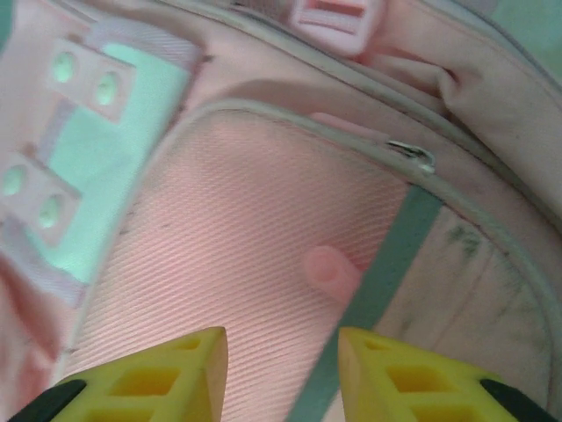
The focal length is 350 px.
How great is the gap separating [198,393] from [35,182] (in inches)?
5.83

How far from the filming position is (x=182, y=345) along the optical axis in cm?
7.9

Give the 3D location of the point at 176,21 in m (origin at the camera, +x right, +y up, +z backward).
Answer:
(-0.042, 0.078, -0.138)

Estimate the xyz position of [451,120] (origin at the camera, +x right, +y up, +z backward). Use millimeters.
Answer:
(50, 28, -101)

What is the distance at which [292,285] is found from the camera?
4.20 inches

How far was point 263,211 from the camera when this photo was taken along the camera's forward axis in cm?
11.3

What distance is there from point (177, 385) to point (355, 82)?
95mm

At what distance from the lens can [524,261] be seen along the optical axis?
0.086m

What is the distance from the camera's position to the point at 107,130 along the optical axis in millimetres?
146

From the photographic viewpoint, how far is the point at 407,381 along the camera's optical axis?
0.234 feet

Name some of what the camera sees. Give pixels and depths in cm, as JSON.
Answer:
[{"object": "silver strip", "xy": [391, 273], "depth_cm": 9.6}]

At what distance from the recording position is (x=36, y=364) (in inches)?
5.81

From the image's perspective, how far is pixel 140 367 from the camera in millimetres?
70

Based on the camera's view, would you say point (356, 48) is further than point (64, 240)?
No

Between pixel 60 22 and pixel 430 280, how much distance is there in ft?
0.659

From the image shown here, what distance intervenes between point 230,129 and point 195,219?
0.034 meters

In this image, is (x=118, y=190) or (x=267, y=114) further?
(x=118, y=190)

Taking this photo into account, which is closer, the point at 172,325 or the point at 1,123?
the point at 172,325
